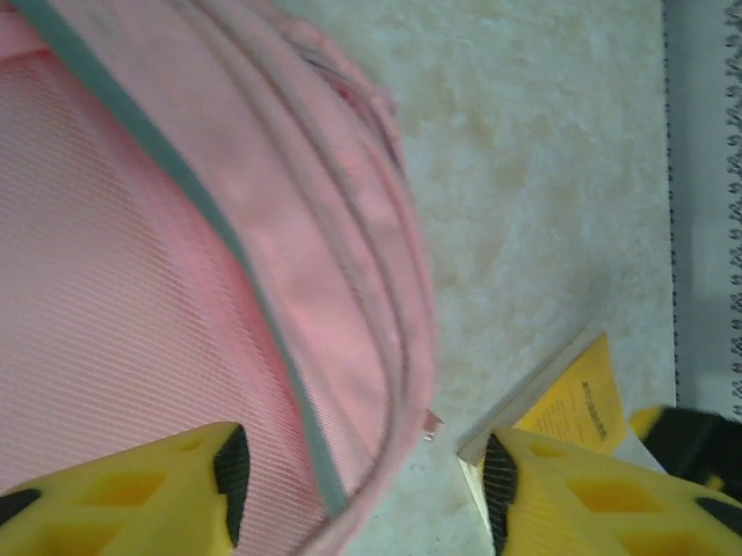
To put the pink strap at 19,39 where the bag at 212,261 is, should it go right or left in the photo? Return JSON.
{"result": "right"}
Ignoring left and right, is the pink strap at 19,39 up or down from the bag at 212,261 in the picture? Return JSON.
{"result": "up"}
